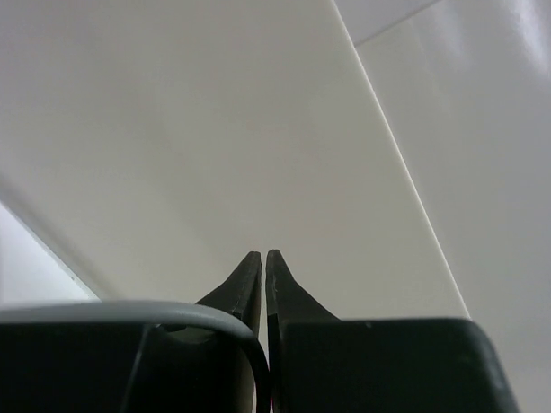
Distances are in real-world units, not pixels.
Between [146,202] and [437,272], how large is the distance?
46.1cm

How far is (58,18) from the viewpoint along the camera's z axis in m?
0.42

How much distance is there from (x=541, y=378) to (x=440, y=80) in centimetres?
61.2

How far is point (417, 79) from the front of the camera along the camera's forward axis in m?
0.43

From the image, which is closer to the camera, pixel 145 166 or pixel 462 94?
pixel 462 94

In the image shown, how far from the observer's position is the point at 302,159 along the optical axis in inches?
18.90

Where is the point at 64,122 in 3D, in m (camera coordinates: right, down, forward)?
(-0.285, -0.113, 0.477)

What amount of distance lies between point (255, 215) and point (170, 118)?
17.9cm

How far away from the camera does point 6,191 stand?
533mm

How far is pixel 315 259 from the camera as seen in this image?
1.827 ft

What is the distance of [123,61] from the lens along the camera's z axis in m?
0.43

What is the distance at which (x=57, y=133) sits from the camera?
0.48 meters

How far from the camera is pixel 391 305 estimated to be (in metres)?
0.59

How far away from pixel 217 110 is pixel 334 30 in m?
0.17

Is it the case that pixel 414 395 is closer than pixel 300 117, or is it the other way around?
pixel 414 395

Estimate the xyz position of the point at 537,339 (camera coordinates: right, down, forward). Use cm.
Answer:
(46.2, 23.5, 61.2)
